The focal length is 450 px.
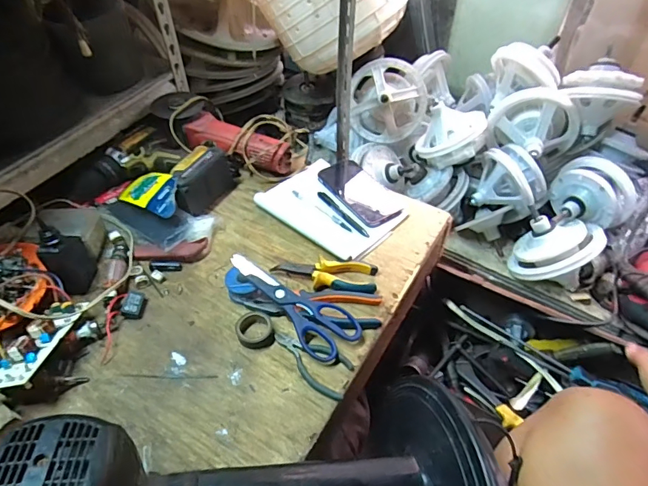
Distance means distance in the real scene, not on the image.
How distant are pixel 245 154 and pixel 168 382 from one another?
0.415 m

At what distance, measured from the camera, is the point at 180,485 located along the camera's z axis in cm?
43.5

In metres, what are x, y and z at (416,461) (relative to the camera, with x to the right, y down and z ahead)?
(0.101, 0.239, 0.490)

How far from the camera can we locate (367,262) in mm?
685

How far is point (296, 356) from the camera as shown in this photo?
59.7cm

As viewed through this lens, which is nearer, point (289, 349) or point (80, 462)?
point (80, 462)

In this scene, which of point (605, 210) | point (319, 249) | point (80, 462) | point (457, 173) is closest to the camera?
point (80, 462)

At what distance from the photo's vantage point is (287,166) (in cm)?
84.2

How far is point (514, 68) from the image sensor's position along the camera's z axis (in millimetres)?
881

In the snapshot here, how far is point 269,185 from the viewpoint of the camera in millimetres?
820

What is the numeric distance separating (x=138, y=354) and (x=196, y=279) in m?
0.135

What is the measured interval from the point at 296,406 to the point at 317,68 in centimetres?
69.3

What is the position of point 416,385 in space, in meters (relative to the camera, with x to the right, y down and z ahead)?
(0.113, 0.173, 0.546)

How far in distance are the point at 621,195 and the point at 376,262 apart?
0.479 meters

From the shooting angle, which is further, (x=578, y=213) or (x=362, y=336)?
(x=578, y=213)

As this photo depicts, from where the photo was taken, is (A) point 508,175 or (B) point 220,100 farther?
(B) point 220,100

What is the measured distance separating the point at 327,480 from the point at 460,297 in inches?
20.14

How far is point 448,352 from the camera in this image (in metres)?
0.821

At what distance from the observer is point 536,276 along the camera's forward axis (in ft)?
2.740

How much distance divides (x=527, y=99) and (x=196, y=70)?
69.2 cm

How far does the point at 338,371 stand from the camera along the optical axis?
23.25 inches

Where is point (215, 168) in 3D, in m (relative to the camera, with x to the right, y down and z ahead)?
(-0.188, -0.130, 0.777)

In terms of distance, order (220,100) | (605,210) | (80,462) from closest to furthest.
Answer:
(80,462), (605,210), (220,100)
